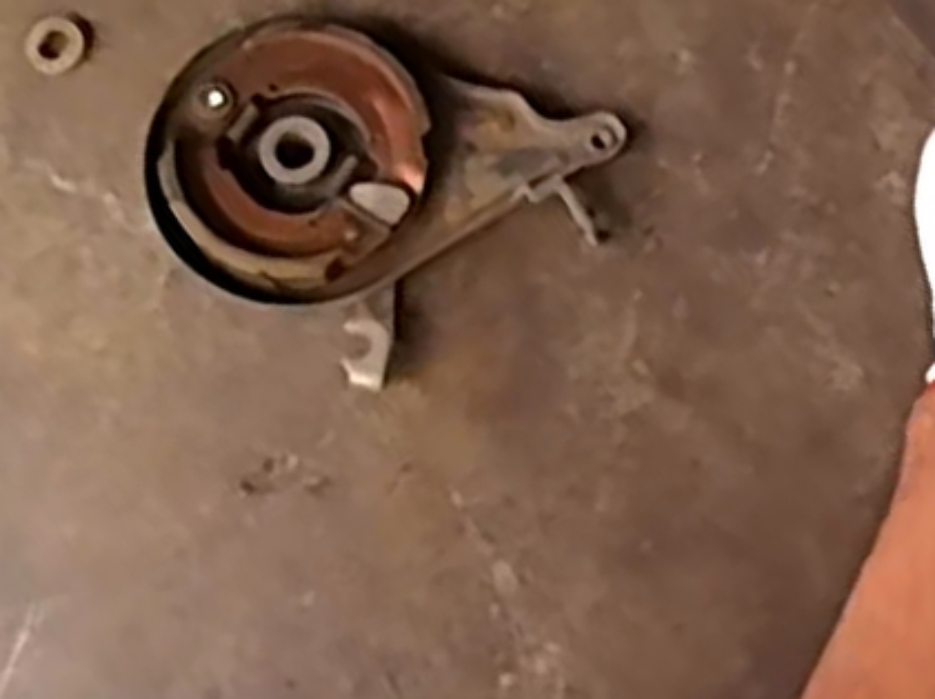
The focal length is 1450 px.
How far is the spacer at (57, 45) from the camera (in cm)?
61.4
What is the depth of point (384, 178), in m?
0.572
